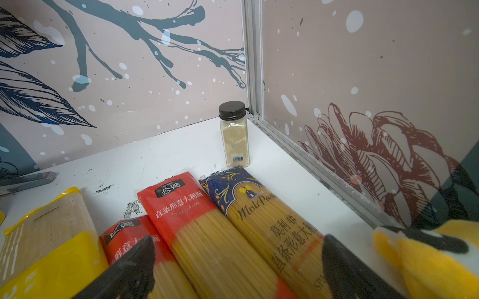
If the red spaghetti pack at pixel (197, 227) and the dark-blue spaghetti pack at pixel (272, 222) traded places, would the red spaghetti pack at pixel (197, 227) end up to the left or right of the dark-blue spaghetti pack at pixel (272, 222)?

right

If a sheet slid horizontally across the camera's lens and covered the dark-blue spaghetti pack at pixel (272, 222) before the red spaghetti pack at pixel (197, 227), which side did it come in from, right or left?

right

